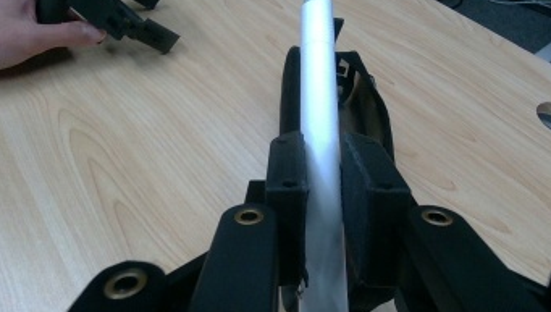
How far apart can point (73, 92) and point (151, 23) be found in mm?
99

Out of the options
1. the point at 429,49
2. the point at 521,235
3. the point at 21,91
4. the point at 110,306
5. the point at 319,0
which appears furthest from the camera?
the point at 429,49

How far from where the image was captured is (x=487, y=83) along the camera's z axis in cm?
37.8

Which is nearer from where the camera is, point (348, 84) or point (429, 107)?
point (348, 84)

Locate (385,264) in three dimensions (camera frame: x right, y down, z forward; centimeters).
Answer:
(2.5, 2.5, 7.9)

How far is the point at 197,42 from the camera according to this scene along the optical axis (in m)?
0.391

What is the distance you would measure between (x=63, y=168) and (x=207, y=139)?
0.115 metres

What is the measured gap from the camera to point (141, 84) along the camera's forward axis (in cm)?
34.7

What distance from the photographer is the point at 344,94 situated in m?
0.332

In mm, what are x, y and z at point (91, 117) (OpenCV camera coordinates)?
(-166, -35, 319)

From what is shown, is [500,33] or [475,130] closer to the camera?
[475,130]

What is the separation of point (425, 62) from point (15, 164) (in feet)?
1.350

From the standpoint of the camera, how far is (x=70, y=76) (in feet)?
1.145

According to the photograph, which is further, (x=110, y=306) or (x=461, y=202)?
(x=461, y=202)

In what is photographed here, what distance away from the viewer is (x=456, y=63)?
396 millimetres

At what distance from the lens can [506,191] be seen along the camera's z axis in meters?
0.295

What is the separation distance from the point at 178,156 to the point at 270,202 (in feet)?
0.774

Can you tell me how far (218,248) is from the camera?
65 mm

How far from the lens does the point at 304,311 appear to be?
0.305ft

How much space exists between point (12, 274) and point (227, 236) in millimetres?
243

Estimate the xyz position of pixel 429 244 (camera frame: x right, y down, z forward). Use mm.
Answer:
(28, 16, 64)

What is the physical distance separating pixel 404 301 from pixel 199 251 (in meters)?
0.198

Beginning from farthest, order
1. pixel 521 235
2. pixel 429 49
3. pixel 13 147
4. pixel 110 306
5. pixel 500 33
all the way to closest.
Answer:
pixel 500 33
pixel 429 49
pixel 13 147
pixel 521 235
pixel 110 306
